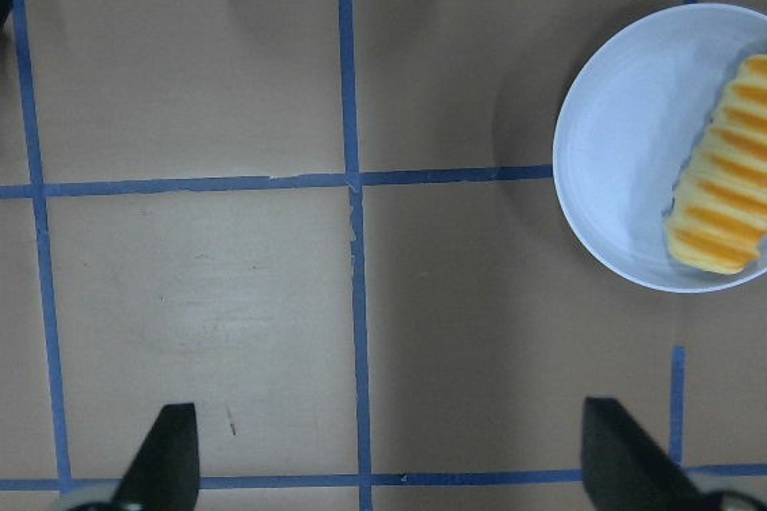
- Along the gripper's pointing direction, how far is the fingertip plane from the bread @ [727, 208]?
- 265 mm
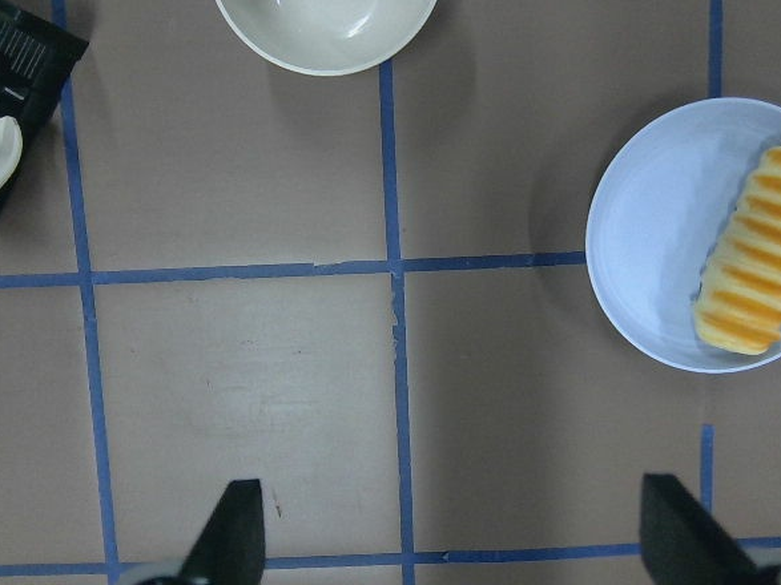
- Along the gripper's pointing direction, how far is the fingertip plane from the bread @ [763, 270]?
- 277 mm
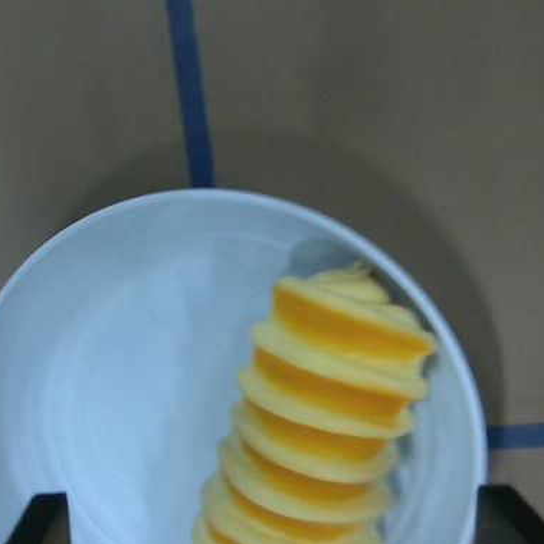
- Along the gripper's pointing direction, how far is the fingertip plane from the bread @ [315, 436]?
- 61 mm
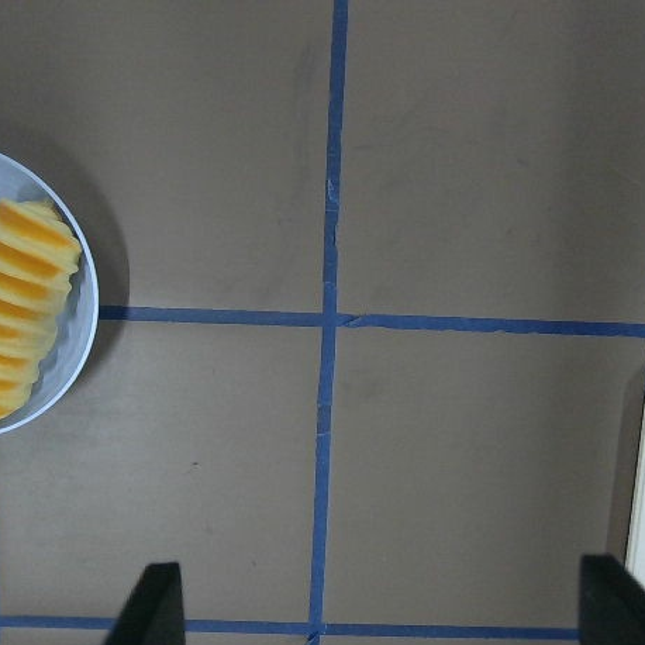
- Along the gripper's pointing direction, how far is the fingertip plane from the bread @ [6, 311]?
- 266 mm
